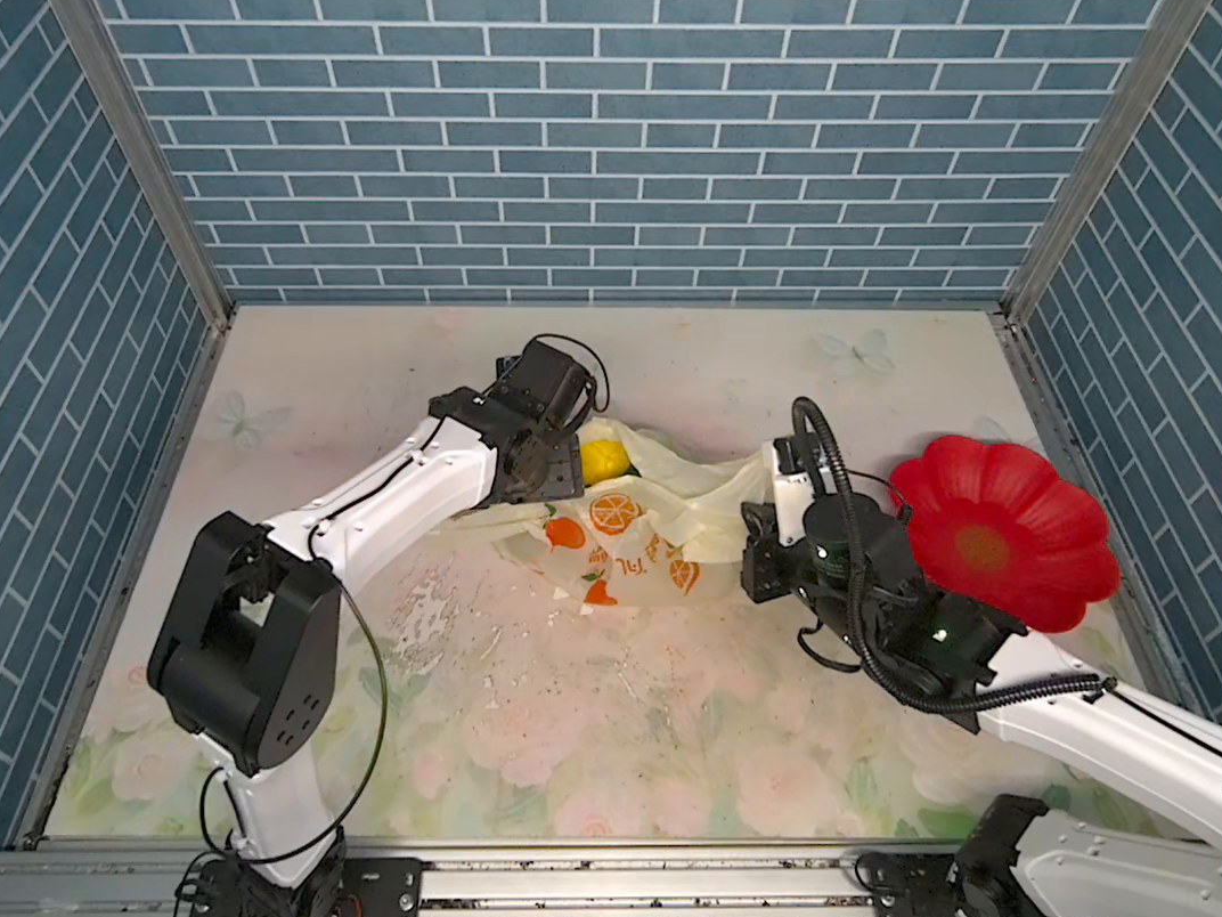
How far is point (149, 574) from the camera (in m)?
0.968
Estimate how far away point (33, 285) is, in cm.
85.5
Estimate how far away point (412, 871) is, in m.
0.764
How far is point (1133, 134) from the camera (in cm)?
102.1
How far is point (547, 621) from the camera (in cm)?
92.7
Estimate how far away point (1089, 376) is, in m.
1.117
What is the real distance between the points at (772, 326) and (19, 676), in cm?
99.5
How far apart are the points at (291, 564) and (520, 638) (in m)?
0.465
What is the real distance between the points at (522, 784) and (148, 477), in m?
0.636
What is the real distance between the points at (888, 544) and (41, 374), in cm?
83.3
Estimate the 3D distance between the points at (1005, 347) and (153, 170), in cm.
118.9
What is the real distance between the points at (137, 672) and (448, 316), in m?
0.593
